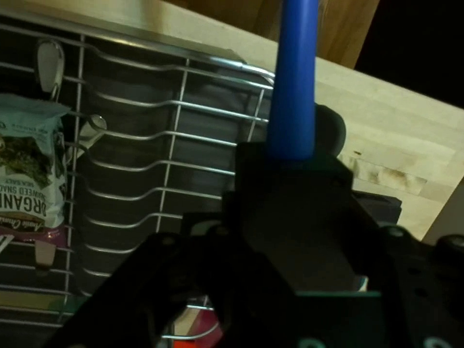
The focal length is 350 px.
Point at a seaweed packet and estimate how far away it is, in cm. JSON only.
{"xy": [6, 126], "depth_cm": 27.6}
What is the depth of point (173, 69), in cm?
31.6
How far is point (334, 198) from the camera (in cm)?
14.2
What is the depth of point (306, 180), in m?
0.141
